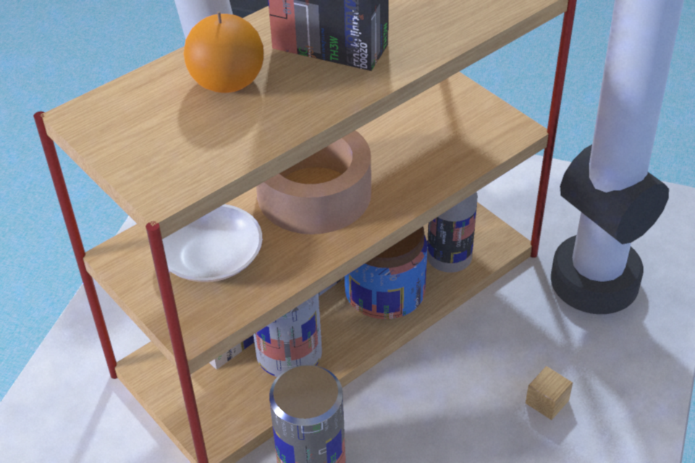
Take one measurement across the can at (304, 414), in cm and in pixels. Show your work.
Actual size ~ 6.4 cm
Edges: (271, 415), (343, 413)
Size in pixels = sqrt((343 - 271)**2 + (415 - 413)**2) = 72 px
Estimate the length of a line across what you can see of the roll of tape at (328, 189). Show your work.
Actual size ~ 10.7 cm
Edges: (272, 222), (371, 166)
Size in pixels = sqrt((371 - 272)**2 + (222 - 166)**2) = 114 px
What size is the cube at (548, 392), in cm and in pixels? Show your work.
Actual size ~ 4.2 cm
Edges: (537, 410), (560, 375)
Size in pixels = sqrt((560 - 537)**2 + (410 - 375)**2) = 42 px
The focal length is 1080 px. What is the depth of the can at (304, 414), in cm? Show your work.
Depth = focal length * actual size / size in pixels = 1080 * 6.4 / 72 = 96.0 cm
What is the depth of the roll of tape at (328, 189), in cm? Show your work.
Depth = focal length * actual size / size in pixels = 1080 * 10.7 / 114 = 101.4 cm
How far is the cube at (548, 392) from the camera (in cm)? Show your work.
Depth = focal length * actual size / size in pixels = 1080 * 4.2 / 42 = 108.0 cm
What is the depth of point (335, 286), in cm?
118.7
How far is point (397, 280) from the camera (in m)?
1.102
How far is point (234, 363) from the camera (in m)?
1.115
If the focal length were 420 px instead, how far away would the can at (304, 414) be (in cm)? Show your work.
Depth = focal length * actual size / size in pixels = 420 * 6.4 / 72 = 37.3 cm
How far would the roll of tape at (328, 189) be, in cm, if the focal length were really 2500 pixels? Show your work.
Depth = focal length * actual size / size in pixels = 2500 * 10.7 / 114 = 234.6 cm
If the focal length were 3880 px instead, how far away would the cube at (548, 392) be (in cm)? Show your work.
Depth = focal length * actual size / size in pixels = 3880 * 4.2 / 42 = 388.0 cm
